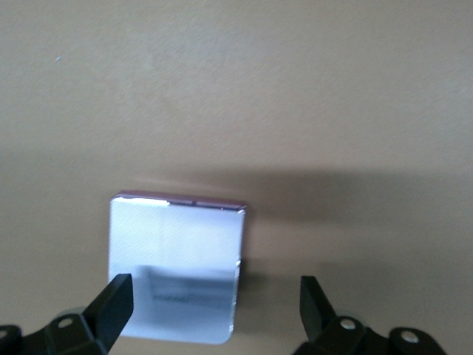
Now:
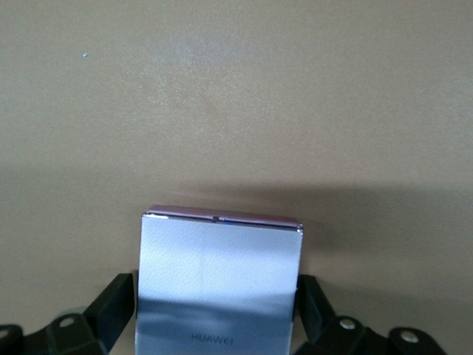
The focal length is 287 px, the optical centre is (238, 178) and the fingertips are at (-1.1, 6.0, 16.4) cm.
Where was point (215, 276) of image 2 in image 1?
[173, 248]
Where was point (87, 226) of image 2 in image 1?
[65, 208]
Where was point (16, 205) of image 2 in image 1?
[1, 191]
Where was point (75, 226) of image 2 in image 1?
[55, 208]
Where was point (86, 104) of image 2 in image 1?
[60, 102]
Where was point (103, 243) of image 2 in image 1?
[81, 222]
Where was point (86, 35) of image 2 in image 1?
[59, 41]
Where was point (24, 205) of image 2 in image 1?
[9, 190]
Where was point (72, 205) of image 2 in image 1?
[52, 190]
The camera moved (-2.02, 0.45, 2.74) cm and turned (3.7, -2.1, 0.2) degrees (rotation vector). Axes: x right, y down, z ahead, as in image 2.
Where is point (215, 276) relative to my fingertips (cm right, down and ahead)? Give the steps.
Same point in image 1: (173, 248)
Lens distortion: small
With the camera's turn undone = (173, 248) rotated by (-3.7, 2.1, -0.2) degrees = (183, 268)
Disparity in x = 183 − 215 = -32 px
Pixels from centre = 183 − 238 = -55 px
Depth = (focal length × move right − pixels from centre × move ahead) ÷ disparity = (287 × (-2.02) − (-55) × 2.74) ÷ (-32) = (-579.74 − (-150.7)) ÷ (-32) = -429.04 ÷ (-32) = 13.4 cm
Right of the camera = (x − centre x) × depth ÷ focal length = (215 − 238) × 13.4 ÷ 287 = -1.1 cm
Down from the camera = (y − centre y) × depth ÷ focal length = (276 − 178) × 13.4 ÷ 287 = 4.6 cm
Offset = (right, down, depth) − fingertips = (-1.1, 4.6, 13.4) − (-1.1, 6.0, 16.4) = (0.0, -1.4, -3.0) cm
If I closed now, would that point be between the fingertips? maybe
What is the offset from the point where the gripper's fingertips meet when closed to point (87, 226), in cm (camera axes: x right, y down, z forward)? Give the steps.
Same point in image 1: (65, 208)
Lens distortion: small
With the camera's turn undone = (65, 208) rotated by (-3.7, 2.1, -0.2) degrees = (78, 227)
Disparity in x = 78 − 87 = -9 px, too small to triangulate
Estimated depth ≈ 15.3 cm
Right of the camera = (x − centre x) × depth ÷ focal length = (87 − 238) × 15.3 ÷ 287 = -8.0 cm
Down from the camera = (y − centre y) × depth ÷ focal length = (226 − 178) × 15.3 ÷ 287 = 2.6 cm
Offset = (right, down, depth) − fingertips = (-8.0, 2.6, 15.3) − (-1.1, 6.0, 16.4) = (-6.9, -3.4, -1.1) cm
If I closed now, would that point be between the fingertips? no
